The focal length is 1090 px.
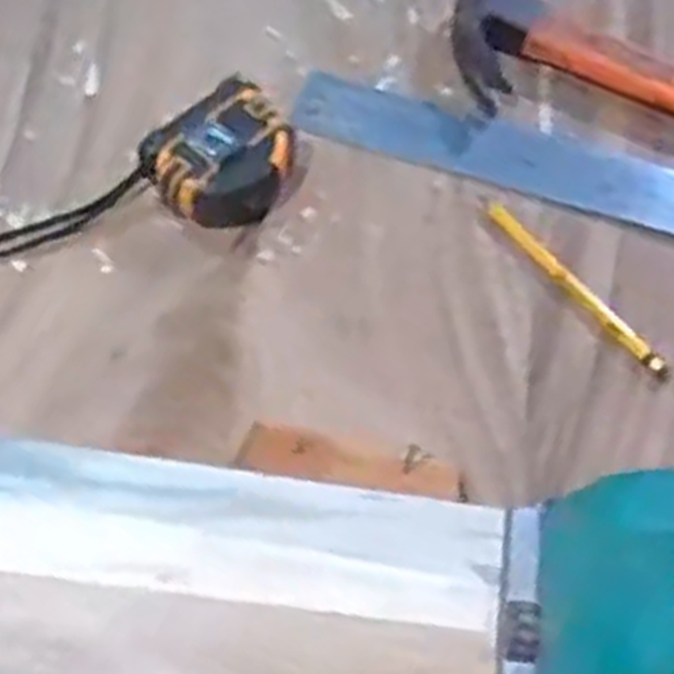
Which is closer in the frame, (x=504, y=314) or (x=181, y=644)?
(x=181, y=644)

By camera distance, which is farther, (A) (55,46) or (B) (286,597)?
(A) (55,46)

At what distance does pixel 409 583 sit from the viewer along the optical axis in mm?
374

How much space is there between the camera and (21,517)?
0.38 meters

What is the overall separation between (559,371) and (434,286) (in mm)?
79

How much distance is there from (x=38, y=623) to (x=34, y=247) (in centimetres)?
26.9

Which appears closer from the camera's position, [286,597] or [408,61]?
[286,597]

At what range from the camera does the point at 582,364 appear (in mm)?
574

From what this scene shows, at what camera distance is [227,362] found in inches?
21.98

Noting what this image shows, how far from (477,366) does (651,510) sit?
0.24m

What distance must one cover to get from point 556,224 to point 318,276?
13.5 centimetres

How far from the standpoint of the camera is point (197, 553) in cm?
37.7

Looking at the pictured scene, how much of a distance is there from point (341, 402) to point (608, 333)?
146 millimetres

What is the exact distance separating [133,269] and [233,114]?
101mm

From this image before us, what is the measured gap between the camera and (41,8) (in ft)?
2.26

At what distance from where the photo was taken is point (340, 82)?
0.66 meters

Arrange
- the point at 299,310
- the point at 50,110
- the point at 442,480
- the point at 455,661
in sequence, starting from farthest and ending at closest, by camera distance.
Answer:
the point at 50,110 > the point at 299,310 > the point at 442,480 > the point at 455,661

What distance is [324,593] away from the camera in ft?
1.22

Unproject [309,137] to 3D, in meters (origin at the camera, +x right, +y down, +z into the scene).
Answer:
(-0.017, -0.114, 0.637)

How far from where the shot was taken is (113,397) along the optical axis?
539 millimetres

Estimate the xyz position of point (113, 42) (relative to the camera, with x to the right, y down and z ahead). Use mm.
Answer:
(-139, -181, 679)

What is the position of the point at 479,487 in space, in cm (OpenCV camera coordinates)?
(6.9, 7.4, 53.4)

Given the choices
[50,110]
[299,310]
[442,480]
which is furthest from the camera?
[50,110]
